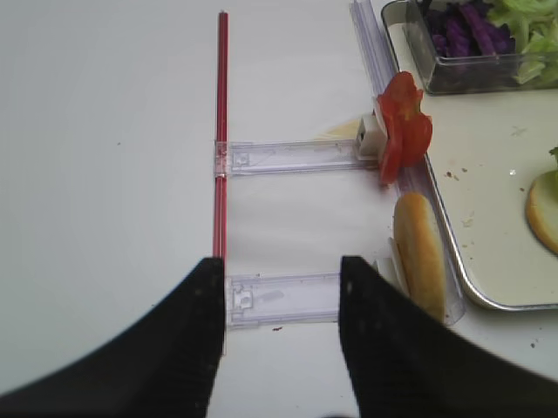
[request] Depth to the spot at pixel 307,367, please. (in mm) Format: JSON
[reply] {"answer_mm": 240}
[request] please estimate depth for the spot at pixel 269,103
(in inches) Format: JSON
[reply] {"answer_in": 13.3}
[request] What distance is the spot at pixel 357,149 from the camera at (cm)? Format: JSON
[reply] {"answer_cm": 31.5}
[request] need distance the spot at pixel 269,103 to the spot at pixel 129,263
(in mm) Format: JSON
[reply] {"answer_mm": 160}
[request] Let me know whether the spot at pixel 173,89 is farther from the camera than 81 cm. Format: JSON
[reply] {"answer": false}
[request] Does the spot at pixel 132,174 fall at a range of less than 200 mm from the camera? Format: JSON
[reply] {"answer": false}
